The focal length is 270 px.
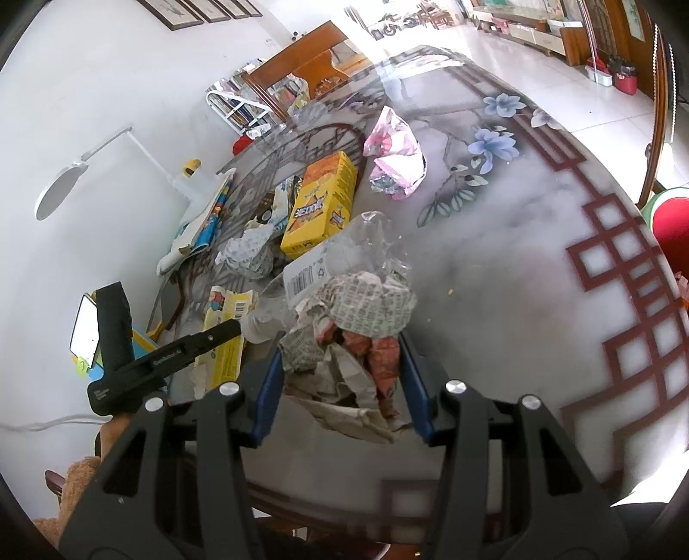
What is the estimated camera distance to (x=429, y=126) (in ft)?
0.946

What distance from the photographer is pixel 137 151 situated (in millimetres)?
604

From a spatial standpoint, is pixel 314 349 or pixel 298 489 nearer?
pixel 314 349

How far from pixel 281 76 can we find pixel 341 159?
24.36 inches

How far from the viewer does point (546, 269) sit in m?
0.139

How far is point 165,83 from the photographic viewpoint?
2.438ft

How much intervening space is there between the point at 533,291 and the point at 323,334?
138 mm

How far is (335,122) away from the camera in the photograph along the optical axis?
0.457m

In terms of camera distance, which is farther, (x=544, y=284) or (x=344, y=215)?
(x=344, y=215)

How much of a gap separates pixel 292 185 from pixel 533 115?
30.5 centimetres

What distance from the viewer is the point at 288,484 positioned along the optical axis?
159mm

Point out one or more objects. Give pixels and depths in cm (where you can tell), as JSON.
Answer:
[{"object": "pink wrapper", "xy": [396, 155], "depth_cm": 22.6}, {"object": "crumpled newspaper ball", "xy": [349, 340], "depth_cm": 9.6}, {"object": "round glass table", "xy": [517, 267]}]

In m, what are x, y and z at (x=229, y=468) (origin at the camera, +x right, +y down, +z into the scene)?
(-0.026, 0.046, 0.044)

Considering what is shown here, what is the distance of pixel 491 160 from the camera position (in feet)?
0.686

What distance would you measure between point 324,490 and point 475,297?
178 mm

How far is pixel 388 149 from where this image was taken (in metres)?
0.248

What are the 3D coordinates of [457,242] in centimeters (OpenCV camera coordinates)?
(9.0, -2.2, 19.3)

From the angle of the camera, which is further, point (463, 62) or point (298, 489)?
point (463, 62)
